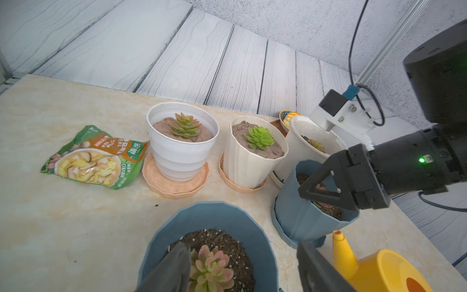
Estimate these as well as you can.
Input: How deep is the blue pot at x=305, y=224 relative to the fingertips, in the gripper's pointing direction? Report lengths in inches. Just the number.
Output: 5.8
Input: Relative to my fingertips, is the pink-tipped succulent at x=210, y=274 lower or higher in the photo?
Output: lower
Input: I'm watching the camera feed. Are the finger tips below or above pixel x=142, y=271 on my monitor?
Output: above
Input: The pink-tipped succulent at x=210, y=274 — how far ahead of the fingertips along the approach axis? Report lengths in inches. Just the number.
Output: 1.8
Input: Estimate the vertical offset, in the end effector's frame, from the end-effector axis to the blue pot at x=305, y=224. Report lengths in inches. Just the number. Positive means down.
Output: 5.9
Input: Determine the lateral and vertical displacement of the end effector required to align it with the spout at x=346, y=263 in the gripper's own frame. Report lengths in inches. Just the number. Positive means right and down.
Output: (7.2, 7.5)
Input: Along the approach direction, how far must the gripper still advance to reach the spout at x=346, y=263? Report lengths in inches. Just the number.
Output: 4.2
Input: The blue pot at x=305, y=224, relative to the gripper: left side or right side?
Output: right
